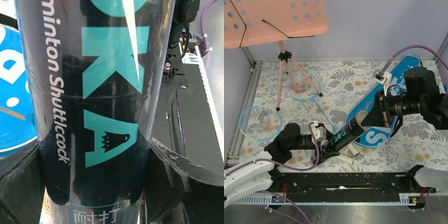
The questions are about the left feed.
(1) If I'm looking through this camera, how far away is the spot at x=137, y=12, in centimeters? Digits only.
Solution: 6.3
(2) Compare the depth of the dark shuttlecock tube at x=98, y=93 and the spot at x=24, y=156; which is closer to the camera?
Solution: dark shuttlecock tube at x=98, y=93
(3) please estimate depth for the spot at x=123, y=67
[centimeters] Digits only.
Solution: 6.9
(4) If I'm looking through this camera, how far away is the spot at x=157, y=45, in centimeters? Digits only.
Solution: 7.4
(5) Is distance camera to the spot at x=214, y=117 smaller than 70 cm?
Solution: Yes
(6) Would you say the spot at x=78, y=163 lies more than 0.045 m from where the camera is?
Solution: Yes
